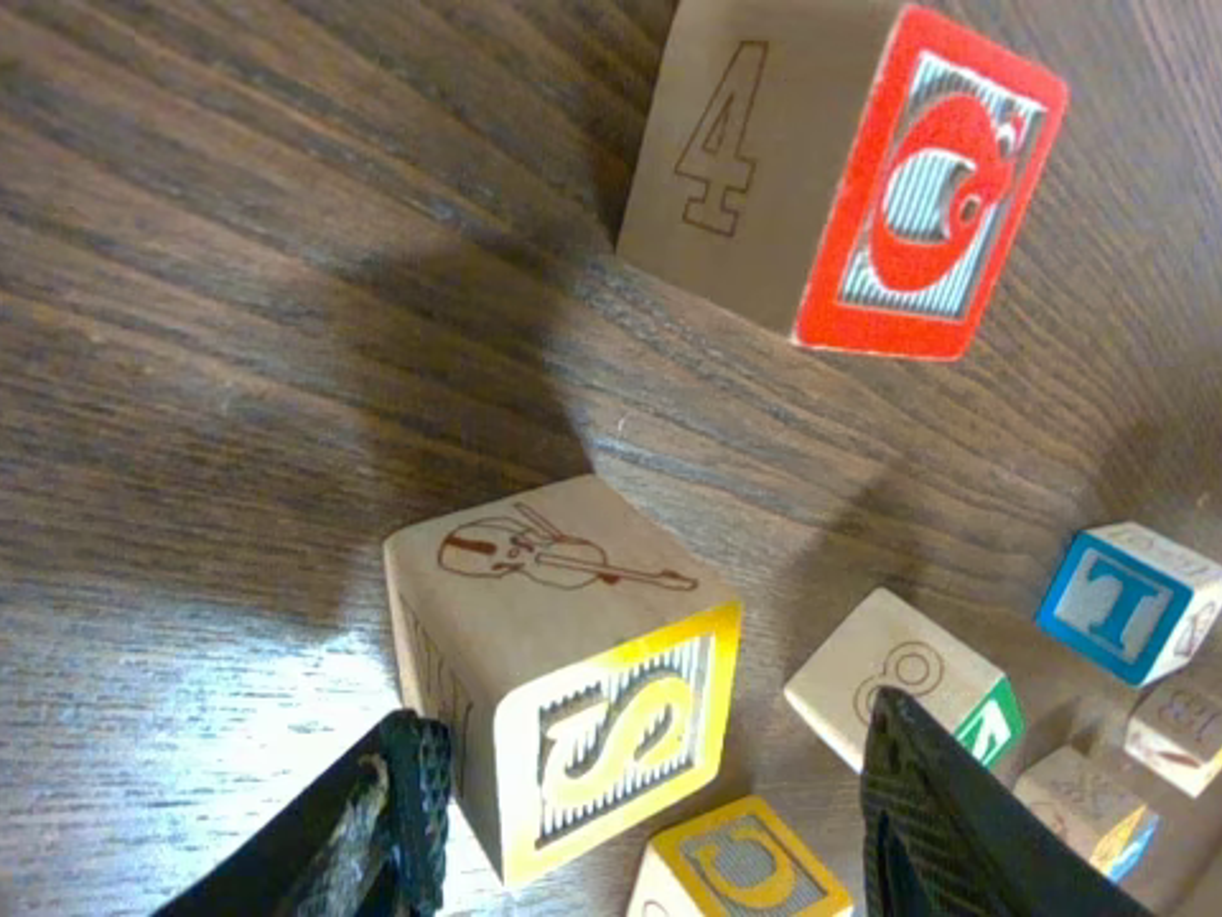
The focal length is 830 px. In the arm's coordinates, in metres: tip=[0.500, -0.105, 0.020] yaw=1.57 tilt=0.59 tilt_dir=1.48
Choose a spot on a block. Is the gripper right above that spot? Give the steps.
Block: pixel (563, 620)
Where the gripper would land: (616, 752)
Offset right in the image ≈ -0.005 m
Offset up in the image ≈ 0.019 m
Image right, in the arm's axes = (cos(yaw), sin(yaw)) = (cos(1.57), sin(1.57)) = (0.001, 1.000)
Image up, in the arm's axes = (-sin(yaw), cos(yaw)) = (-1.000, 0.001)
Move = offset right × image right + offset up × image up = -0.005 × (0.001, 1.000) + 0.019 × (-1.000, 0.001) = (-0.019, -0.005) m
New position = tip + move = (0.500, -0.105) + (-0.019, -0.005) = (0.481, -0.110) m
Length of the move = √((-0.019)² + (-0.005)²) = 0.01965 m
Lined up (within 0.02 m)? 0.01965 < 0.02, so yes
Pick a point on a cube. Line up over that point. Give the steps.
Cube: pixel (1136, 599)
Where the gripper would land: (616, 752)
Offset right in the image ≈ 0.162 m
Offset up in the image ≈ -0.055 m, after correcting for the viewing angle (in raw pixels, the point is above the landing spot)
Image right, in the arm's axes = (cos(yaw), sin(yaw)) = (cos(1.57), sin(1.57)) = (0.001, 1.000)
Image up, in the arm's axes = (-sin(yaw), cos(yaw)) = (-1.000, 0.001)
Move = offset right × image right + offset up × image up = 0.162 × (0.001, 1.000) + (-0.055) × (-1.000, 0.001) = (0.055, 0.162) m
New position = tip + move = (0.500, -0.105) + (0.055, 0.162) = (0.555, 0.057) m
Length of the move = √(0.055² + 0.162²) = 0.171 m
Lined up to begin with (within 0.02 m)? 0.171 ≥ 0.02, so no
